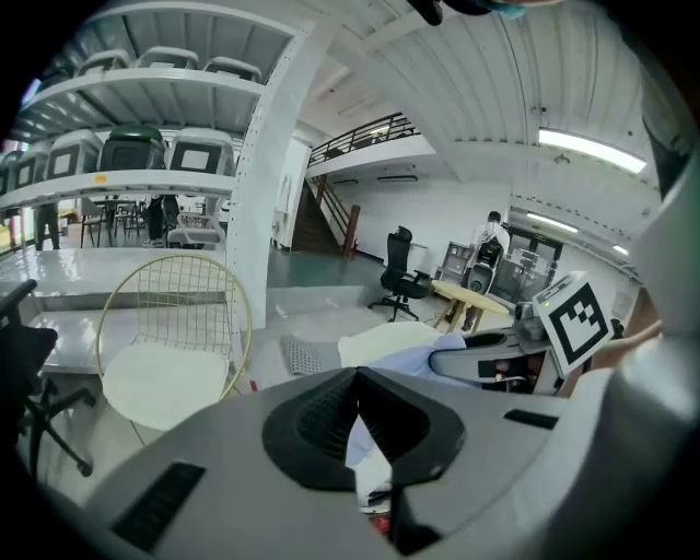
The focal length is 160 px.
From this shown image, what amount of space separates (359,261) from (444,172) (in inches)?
116.29

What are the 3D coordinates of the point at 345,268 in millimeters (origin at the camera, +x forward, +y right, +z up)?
(2803, -145, 301)

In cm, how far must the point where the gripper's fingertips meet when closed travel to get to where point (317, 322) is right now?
155.9

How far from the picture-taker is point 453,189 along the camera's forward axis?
10.280 feet

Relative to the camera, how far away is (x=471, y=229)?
2.95 metres

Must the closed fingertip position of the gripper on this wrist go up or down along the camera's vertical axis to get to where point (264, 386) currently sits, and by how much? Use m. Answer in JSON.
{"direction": "down", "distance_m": 0.527}

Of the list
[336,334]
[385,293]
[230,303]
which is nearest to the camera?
[230,303]

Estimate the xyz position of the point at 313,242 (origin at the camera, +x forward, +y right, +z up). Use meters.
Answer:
(3.886, -0.980, 1.070)

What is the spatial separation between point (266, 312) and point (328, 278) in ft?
2.92

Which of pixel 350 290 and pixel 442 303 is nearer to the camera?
pixel 350 290

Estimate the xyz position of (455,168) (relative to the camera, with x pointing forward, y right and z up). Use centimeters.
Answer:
(250.0, 197.2, 227.3)

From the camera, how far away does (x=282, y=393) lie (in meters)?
0.07

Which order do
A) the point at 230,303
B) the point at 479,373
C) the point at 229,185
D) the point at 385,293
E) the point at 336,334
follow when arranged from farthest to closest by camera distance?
the point at 385,293 → the point at 336,334 → the point at 230,303 → the point at 229,185 → the point at 479,373

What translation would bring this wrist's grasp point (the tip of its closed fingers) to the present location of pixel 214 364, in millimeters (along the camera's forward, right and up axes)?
(261, -413, -177)

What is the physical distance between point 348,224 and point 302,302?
2840 millimetres

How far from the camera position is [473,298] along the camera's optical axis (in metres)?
0.99

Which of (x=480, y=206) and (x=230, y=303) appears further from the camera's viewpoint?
(x=480, y=206)

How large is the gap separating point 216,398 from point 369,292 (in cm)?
206.1

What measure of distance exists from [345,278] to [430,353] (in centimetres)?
209.8

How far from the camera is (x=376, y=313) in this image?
210.0 cm

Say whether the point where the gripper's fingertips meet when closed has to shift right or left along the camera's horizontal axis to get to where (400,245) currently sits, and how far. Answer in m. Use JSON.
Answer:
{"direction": "right", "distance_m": 0.617}

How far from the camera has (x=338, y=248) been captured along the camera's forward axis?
4.30 m

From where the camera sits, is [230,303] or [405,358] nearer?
[405,358]

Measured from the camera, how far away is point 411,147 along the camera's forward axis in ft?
8.16

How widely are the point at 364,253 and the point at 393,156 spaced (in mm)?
2929

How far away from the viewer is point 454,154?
6.672 ft

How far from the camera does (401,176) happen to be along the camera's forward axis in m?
3.49
